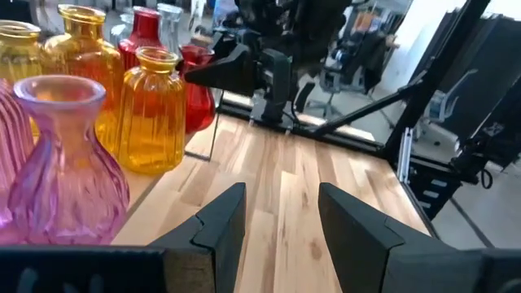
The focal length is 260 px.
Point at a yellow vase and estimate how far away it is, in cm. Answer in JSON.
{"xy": [151, 127], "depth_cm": 23.4}
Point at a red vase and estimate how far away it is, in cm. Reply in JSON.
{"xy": [198, 55], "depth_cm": 31.3}
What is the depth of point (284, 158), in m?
0.643
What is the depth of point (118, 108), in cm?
24.5
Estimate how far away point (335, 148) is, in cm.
76.4
